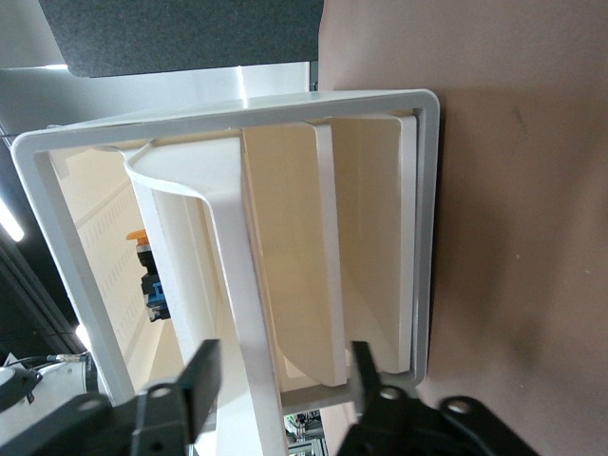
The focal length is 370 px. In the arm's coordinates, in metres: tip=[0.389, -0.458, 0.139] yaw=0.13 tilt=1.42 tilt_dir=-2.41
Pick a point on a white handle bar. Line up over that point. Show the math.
White handle bar: at (237, 275)
Where the gripper would land: (568, 316)
Error right in the picture ≈ -0.045 m
Error up in the picture ≈ 0.019 m
Picture right, in the arm's axes = (cos(yaw), sin(yaw)) = (cos(0.13), sin(0.13)) = (0.992, 0.130)
Picture up, in the arm's axes = (-sin(yaw), cos(yaw)) = (-0.130, 0.992)
Move = error right × picture right + error up × picture up = -0.045 × (0.992, 0.130) + 0.019 × (-0.130, 0.992) = (-0.047, 0.013) m
Target = tip + move = (0.389, -0.458) + (-0.047, 0.013) = (0.342, -0.445) m
Distance to move = √((-0.047)² + 0.013²) = 0.049 m
Lined up to begin with (within 0.02 m)? 0.049 ≥ 0.02, so no
